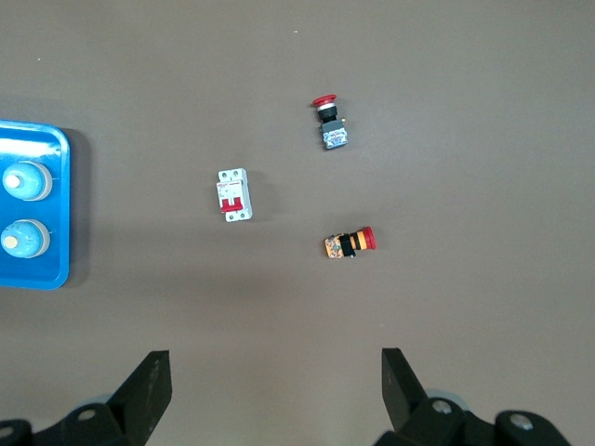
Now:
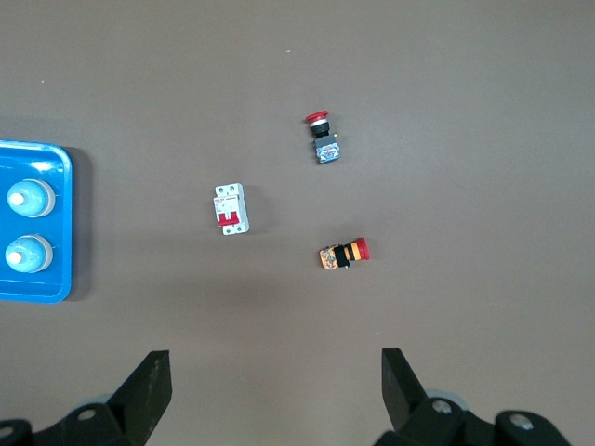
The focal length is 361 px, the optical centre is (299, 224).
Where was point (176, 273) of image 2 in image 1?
[176, 261]
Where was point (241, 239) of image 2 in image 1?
[244, 226]
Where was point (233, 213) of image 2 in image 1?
[237, 198]
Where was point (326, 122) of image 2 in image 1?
[334, 106]
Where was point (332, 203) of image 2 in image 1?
[338, 191]
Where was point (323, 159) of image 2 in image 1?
[329, 144]
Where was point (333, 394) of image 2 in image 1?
[335, 386]
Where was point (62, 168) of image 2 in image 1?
[60, 150]
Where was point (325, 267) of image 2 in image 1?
[330, 256]
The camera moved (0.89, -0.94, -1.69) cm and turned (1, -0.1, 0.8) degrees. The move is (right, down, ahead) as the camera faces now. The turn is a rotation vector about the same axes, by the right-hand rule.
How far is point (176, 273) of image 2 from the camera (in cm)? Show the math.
Same point in image 1: (176, 261)
Lens distortion: small
With the camera's turn undone = (176, 261) rotated by (-1, 0.1, -0.8) degrees = (177, 269)
Parallax in y = 269 − 273 = -4 px, too small to triangulate
Estimated depth ≈ 61.8 cm
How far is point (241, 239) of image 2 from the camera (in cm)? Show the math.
Same point in image 1: (244, 226)
Lens distortion: small
With the camera's turn undone = (244, 226) rotated by (-1, 0.1, -0.8) degrees = (245, 233)
Parallax in y = 233 − 239 = -6 px, too small to triangulate
Estimated depth ≈ 60.9 cm
